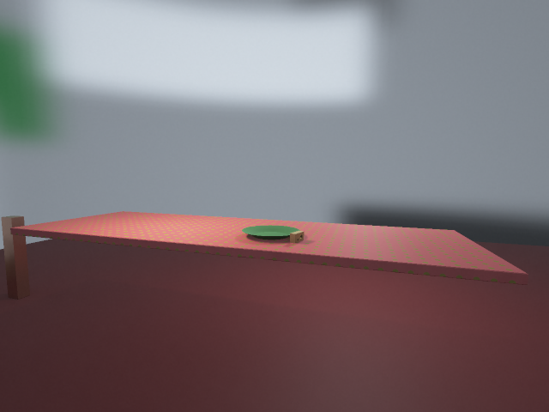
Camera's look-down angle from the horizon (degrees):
6
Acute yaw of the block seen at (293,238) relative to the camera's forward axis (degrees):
34
